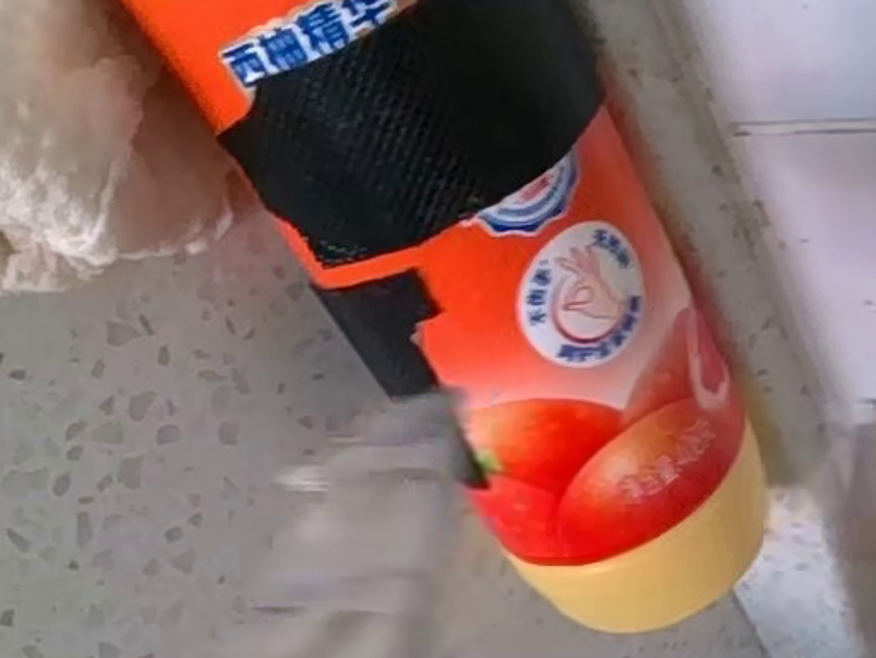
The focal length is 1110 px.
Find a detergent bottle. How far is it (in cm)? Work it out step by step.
Pixel: (493, 237)
Endpoints: (308, 275), (602, 75)
Span in the image = √((602 - 308)² + (275 - 75)²) = 356 px
True span ≈ 5.2 cm
Distance from the camera = focal length × true span / span in the image = 1110 × 5.2 / 356 = 16.2 cm
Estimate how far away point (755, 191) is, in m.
0.195
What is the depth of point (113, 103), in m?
0.147
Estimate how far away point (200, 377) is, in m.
0.186
